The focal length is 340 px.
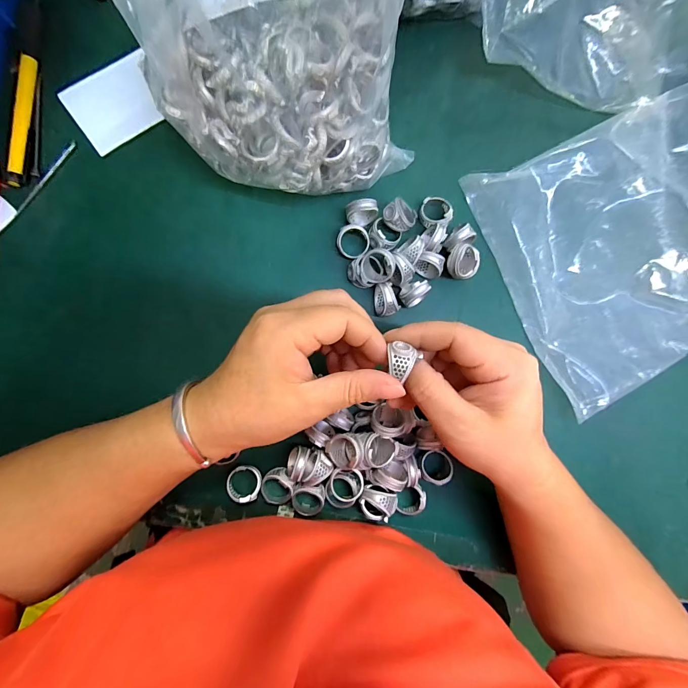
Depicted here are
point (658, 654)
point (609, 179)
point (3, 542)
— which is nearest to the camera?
point (3, 542)

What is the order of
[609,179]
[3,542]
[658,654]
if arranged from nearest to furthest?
[3,542] < [658,654] < [609,179]

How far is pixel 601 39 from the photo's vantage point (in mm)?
271

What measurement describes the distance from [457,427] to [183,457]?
149 mm

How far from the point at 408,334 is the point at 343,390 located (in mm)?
51

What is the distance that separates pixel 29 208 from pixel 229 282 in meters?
0.15

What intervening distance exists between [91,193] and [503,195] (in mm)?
309

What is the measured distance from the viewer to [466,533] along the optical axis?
10.99 inches

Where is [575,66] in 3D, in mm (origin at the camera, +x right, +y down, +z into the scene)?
(183, -219, 272)

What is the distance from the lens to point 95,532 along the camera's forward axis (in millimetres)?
193

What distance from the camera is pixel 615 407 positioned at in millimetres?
284

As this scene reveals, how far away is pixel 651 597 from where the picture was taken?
0.721 feet

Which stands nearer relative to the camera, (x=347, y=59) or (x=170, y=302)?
(x=347, y=59)

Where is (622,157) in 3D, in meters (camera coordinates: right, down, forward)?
(0.212, -0.141, 0.261)

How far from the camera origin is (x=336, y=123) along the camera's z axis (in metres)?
0.20

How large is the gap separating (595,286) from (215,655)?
349 millimetres

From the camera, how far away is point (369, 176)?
25.2 centimetres

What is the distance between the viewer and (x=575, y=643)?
223mm

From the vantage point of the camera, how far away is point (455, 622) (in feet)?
0.61

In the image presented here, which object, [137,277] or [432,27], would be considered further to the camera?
[432,27]

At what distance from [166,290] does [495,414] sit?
234mm

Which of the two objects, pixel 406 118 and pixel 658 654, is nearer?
pixel 658 654

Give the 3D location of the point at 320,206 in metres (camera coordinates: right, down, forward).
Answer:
(-0.018, -0.106, 0.266)
